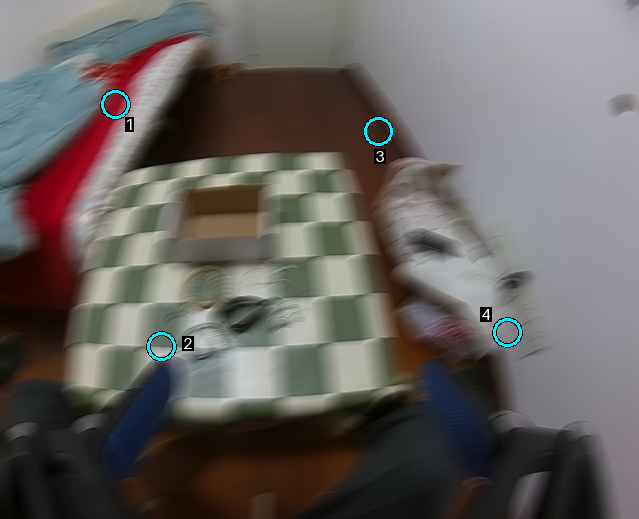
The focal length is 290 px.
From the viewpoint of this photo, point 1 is 74.2cm away.
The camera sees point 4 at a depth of 77.8cm.
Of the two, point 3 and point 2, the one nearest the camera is point 2.
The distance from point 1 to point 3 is 141.3cm.
